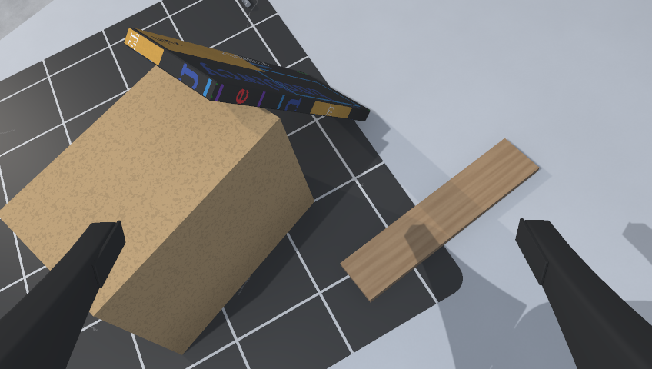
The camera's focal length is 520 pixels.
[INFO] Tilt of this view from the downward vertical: 29°
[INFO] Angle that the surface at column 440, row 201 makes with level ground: 0°
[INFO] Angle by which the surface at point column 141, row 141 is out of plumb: 90°
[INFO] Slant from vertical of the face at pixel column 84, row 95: 90°
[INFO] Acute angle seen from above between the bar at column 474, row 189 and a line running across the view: 36°
